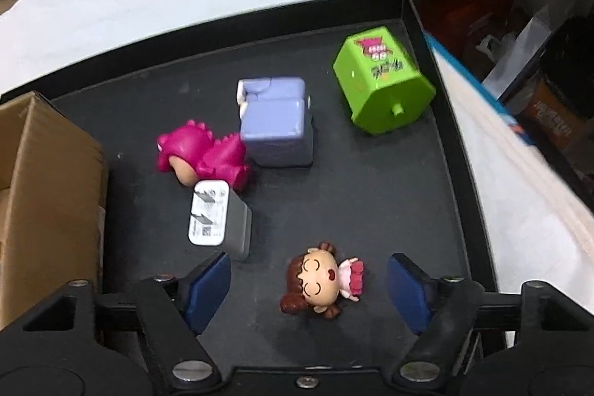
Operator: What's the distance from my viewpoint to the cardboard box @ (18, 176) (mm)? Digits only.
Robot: 172
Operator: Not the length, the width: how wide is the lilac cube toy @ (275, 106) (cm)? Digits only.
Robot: 4.3
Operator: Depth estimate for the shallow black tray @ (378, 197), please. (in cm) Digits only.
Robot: 24.9
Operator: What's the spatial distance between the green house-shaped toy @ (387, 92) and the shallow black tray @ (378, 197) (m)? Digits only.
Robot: 0.069
